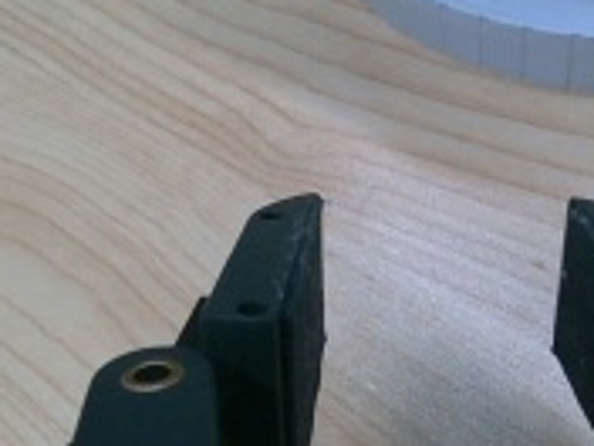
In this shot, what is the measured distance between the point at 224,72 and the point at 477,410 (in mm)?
104

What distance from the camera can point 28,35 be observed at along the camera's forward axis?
20.9 centimetres

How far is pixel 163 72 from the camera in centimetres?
18.7

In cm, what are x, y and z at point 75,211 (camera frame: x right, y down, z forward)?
(-4.8, -0.3, 16.7)

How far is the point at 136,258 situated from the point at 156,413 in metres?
0.09

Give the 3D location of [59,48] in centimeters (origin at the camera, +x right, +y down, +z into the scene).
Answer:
(-6.2, -4.6, 20.2)

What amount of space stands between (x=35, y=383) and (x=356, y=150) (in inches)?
3.08

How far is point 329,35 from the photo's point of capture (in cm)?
18.2

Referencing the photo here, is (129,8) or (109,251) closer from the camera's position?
(109,251)

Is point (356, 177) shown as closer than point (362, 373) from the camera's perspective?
No

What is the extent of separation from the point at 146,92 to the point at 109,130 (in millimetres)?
13

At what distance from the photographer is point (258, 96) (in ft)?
0.57

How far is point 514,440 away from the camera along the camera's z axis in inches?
4.55

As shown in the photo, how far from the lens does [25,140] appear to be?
184mm

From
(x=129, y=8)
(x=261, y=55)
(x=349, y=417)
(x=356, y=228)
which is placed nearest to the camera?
(x=349, y=417)

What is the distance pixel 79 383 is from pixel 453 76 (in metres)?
0.10

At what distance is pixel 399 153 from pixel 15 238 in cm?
8.5

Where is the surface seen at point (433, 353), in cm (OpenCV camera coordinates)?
(2.4, 2.3, 12.8)

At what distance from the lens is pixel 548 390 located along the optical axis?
4.67 inches

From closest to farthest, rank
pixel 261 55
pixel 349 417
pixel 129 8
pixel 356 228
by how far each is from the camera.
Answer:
pixel 349 417
pixel 356 228
pixel 261 55
pixel 129 8

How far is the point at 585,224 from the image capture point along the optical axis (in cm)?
8.9

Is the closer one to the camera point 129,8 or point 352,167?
point 352,167

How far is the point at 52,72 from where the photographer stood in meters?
0.20
